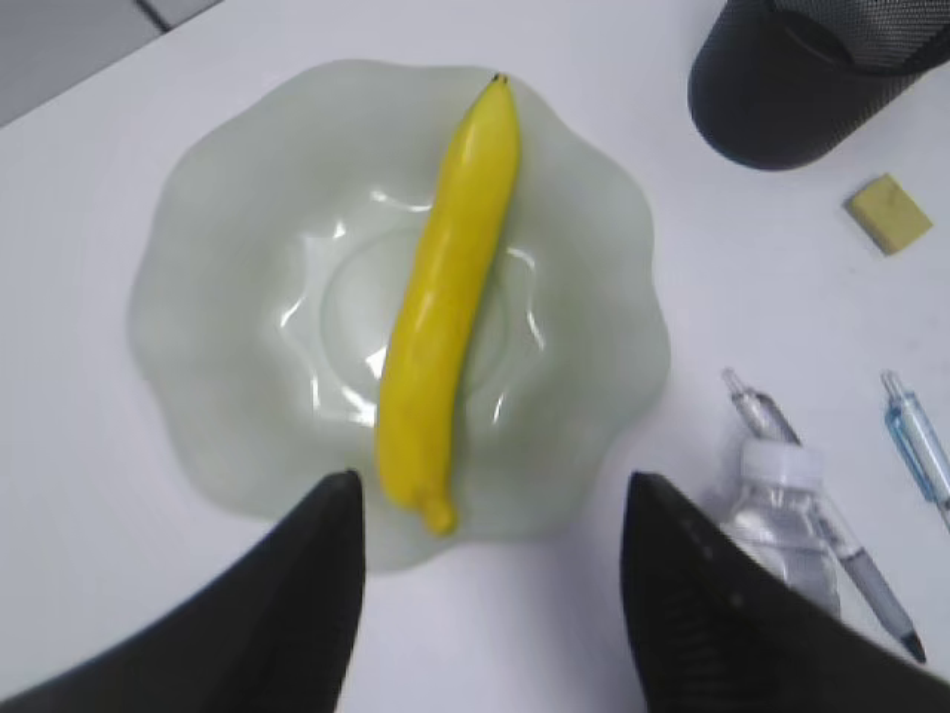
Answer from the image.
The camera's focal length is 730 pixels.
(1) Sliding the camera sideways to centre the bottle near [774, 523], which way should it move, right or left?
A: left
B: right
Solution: B: right
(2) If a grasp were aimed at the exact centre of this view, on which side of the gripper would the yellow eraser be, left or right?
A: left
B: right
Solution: B: right
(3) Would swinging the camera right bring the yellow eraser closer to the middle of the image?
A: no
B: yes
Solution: B: yes
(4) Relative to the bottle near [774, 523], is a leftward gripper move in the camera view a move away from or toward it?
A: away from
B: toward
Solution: A: away from
